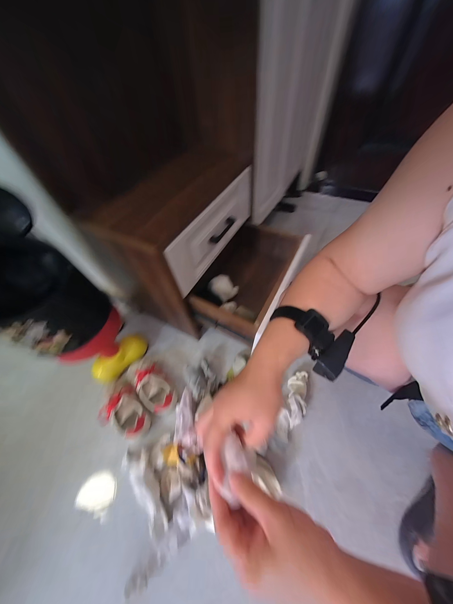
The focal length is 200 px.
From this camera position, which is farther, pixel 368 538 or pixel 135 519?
pixel 135 519

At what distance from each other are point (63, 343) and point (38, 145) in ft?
1.475

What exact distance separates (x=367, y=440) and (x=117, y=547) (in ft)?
2.253

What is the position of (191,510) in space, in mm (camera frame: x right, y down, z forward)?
(-75, 447, 425)

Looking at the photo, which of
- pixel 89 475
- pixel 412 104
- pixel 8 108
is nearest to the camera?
pixel 8 108

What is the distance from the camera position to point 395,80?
91.3 cm

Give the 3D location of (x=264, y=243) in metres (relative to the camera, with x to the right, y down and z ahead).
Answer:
(0.141, -0.216, 0.731)

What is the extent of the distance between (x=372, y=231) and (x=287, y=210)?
1.065 metres

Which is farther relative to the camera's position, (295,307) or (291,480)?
(291,480)

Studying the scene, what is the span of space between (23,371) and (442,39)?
6.935 ft

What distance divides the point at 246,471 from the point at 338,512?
1.475ft

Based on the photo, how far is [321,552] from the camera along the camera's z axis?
17.7 centimetres

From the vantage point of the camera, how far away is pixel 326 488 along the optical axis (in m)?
0.494

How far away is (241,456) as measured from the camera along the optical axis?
229 mm

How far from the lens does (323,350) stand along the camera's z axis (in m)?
0.263

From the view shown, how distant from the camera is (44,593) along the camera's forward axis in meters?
0.431

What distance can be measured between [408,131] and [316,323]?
1.579 meters

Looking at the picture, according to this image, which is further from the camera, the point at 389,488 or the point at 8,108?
the point at 389,488

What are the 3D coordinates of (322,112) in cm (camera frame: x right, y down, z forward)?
(51.0, -100.9, 105.7)

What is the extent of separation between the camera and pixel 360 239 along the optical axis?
25.0 centimetres

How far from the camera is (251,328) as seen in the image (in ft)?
1.692

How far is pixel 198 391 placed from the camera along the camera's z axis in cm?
58.8

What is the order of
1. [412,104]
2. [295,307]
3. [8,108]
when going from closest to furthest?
[295,307] < [8,108] < [412,104]
